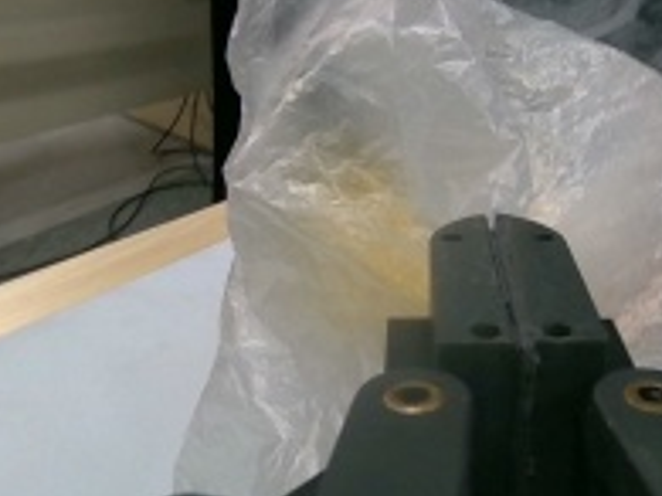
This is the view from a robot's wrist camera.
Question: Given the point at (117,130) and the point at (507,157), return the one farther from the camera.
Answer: The point at (117,130)

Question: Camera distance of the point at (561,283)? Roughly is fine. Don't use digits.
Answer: Nine centimetres

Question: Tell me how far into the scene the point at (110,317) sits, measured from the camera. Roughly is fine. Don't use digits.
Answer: Forty-three centimetres

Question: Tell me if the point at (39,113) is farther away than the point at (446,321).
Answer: Yes

